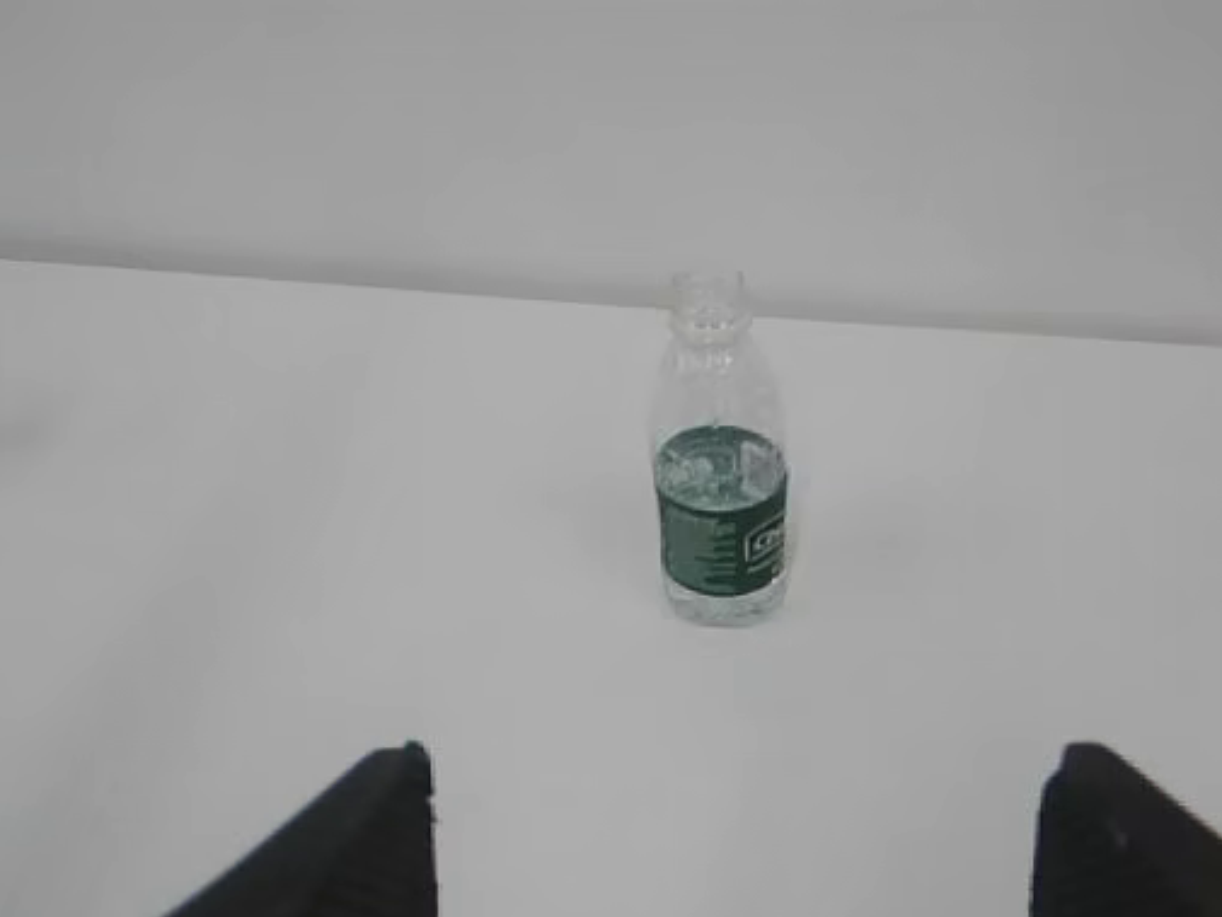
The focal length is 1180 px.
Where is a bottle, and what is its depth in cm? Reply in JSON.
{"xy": [719, 460], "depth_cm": 49.0}
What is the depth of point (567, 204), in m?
0.73
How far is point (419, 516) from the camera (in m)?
0.61
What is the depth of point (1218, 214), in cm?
66.6
